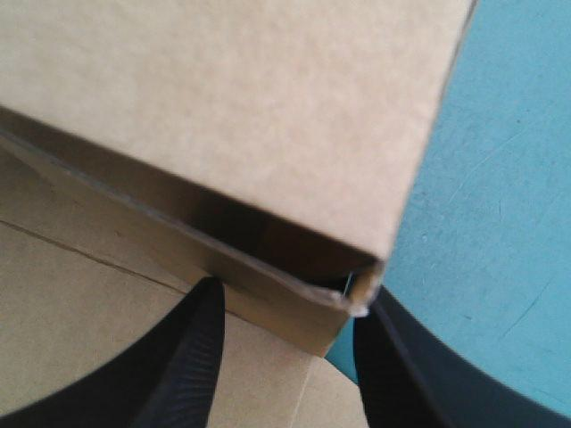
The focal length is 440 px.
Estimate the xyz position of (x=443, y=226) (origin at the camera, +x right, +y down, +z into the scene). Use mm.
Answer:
(94, 19, 262)

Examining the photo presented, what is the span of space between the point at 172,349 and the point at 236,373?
0.599 feet

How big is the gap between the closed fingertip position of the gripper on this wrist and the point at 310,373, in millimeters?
143

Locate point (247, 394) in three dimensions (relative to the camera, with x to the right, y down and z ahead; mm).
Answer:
(-20, 112, 247)

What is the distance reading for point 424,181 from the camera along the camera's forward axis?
0.880ft

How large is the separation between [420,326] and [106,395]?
6.2cm

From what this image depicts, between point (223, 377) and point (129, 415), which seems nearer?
point (129, 415)

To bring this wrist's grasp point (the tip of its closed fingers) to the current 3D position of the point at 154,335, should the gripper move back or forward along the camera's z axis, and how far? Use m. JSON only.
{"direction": "back", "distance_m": 0.035}

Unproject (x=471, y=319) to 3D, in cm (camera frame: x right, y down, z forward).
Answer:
(10.5, 7.1, 25.0)

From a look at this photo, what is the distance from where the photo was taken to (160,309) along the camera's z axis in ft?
0.85

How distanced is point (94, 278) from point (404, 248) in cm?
18.6

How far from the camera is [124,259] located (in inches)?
10.52

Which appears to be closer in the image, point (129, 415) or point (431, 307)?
point (129, 415)

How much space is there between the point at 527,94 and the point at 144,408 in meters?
0.29

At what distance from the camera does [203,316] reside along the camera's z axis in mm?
96

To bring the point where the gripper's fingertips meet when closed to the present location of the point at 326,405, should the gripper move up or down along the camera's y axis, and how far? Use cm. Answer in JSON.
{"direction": "down", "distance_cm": 8.4}

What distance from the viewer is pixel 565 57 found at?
279 millimetres

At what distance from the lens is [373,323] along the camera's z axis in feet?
0.33

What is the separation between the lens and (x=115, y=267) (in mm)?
268

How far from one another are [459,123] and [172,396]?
25.1cm

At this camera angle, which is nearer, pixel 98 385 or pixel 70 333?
pixel 98 385

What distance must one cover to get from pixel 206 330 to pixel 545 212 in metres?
0.23

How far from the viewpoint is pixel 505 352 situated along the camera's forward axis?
245 millimetres

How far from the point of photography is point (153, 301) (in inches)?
10.28

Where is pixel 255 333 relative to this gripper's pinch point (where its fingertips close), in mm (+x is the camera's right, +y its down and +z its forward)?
(-18, 49, 132)
